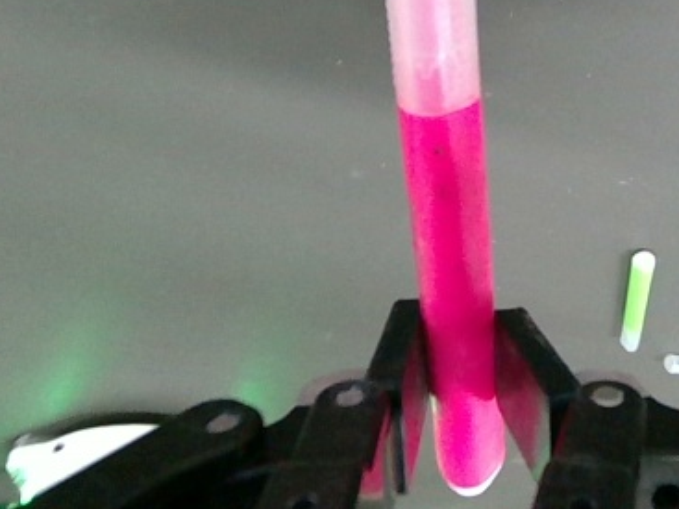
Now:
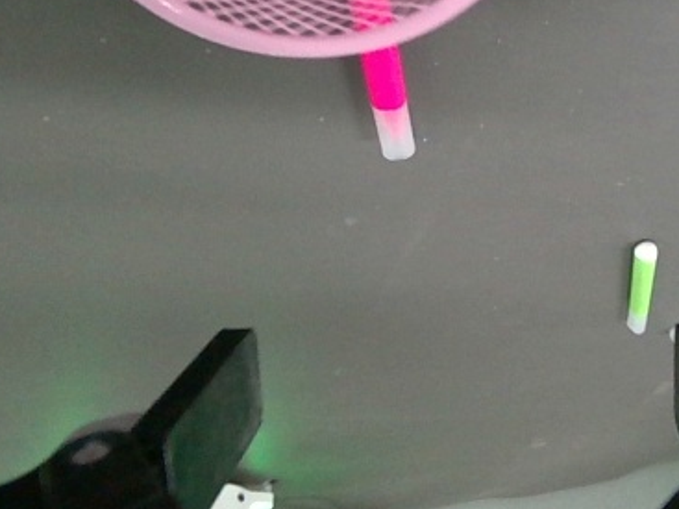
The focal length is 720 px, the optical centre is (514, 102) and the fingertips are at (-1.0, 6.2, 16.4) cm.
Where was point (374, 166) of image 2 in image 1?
[382, 123]
